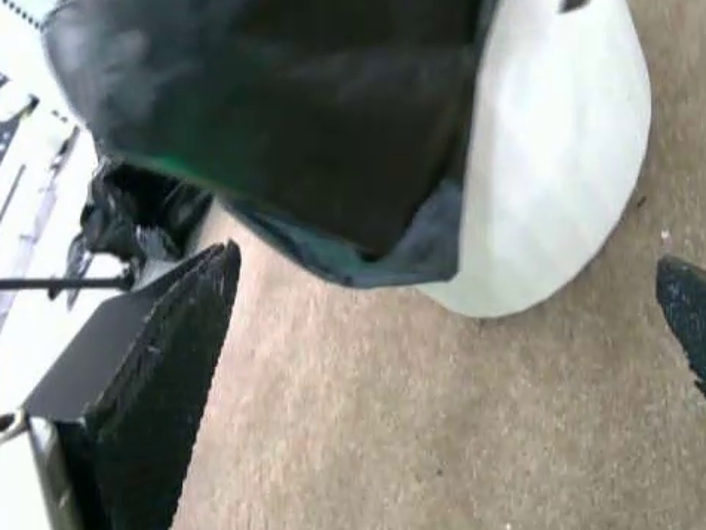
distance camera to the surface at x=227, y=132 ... 17 cm
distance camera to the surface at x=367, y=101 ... 17 cm
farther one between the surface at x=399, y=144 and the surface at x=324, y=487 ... The surface at x=324, y=487
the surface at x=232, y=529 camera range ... 51 cm
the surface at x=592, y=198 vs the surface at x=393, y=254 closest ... The surface at x=393, y=254
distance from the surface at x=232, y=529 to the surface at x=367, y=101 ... 44 cm
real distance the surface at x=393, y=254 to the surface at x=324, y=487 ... 27 cm
